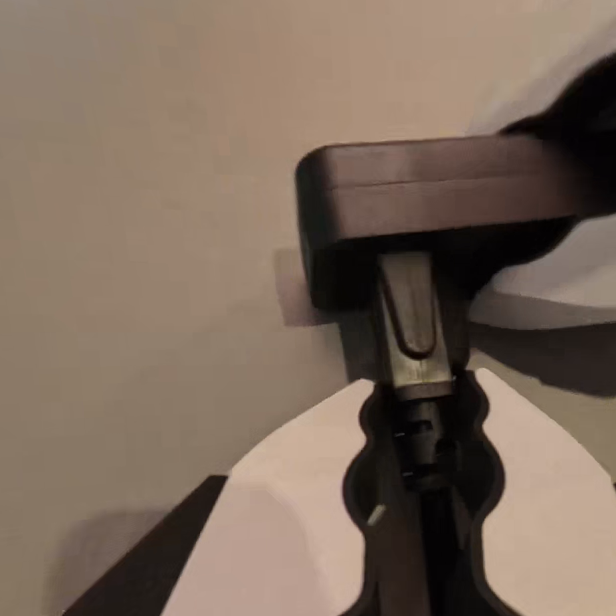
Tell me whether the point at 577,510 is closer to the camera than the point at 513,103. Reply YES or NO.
YES.
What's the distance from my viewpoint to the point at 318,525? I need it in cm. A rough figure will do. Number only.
8
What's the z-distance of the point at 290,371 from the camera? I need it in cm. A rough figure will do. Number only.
15
